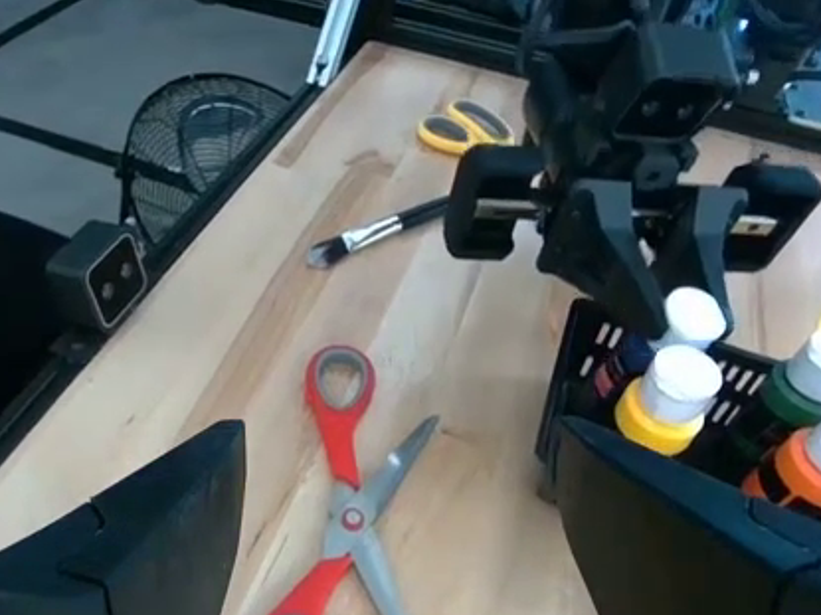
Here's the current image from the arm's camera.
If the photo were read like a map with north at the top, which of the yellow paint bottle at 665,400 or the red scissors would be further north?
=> the yellow paint bottle
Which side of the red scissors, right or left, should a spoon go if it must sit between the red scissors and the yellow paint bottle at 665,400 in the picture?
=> right
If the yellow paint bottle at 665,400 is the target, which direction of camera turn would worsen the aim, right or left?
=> left
